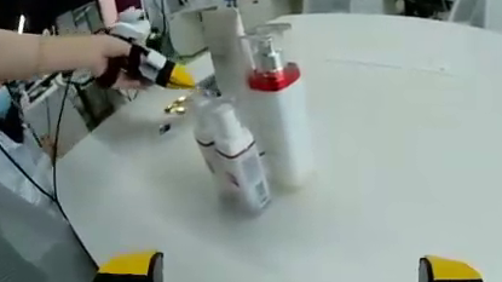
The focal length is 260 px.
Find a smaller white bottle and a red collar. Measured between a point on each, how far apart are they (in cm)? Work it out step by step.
Smaller white bottle: pixel (229, 155), depth ≈ 20.4 cm
Red collar: pixel (275, 79), depth ≈ 19.9 cm
Difference across the image ≈ 7.2 cm
Depth difference = 20.4 − 19.9 = 0.5 cm
Total distance = √(difference across the image² + depth difference²) = √(7.2² + 0.5²) = 7.2 cm
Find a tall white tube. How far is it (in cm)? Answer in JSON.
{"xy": [229, 44], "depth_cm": 20.8}
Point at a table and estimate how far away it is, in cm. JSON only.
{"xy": [459, 153], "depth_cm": 26.3}
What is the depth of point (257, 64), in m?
0.204
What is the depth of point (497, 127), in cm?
28.0
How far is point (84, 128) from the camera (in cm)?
144.5
